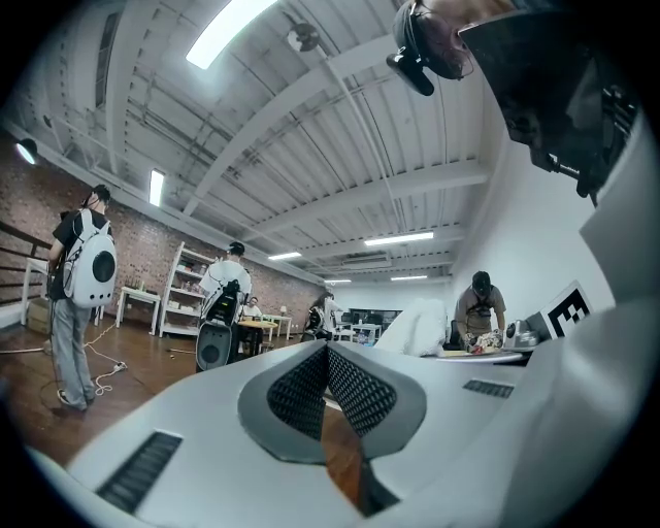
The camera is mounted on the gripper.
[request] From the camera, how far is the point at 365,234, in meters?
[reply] 3.765 m
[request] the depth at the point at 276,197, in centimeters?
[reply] 271.3 cm
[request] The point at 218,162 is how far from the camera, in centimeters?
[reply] 155.5 cm
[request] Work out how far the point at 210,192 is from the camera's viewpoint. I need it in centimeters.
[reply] 255.6 cm
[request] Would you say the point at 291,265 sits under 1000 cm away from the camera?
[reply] Yes
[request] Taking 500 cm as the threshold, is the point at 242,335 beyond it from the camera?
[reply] No
